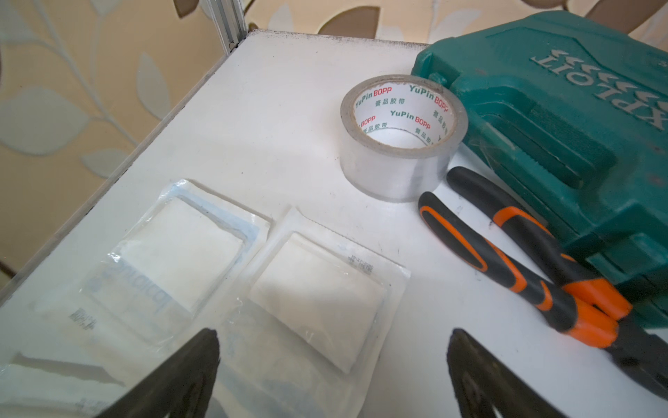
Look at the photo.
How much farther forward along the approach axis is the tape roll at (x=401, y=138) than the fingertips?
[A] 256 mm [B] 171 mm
B
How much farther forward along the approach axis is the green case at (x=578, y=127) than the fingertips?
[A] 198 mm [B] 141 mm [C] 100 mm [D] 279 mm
C
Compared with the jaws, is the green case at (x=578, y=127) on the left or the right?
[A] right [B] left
A
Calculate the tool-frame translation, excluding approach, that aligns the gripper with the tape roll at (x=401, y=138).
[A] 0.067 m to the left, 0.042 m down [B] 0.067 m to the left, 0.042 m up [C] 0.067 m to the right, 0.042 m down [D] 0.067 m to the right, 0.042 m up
D
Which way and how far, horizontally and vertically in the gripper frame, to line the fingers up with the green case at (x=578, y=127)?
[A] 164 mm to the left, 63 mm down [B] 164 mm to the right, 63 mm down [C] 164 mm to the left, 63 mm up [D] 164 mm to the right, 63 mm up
D
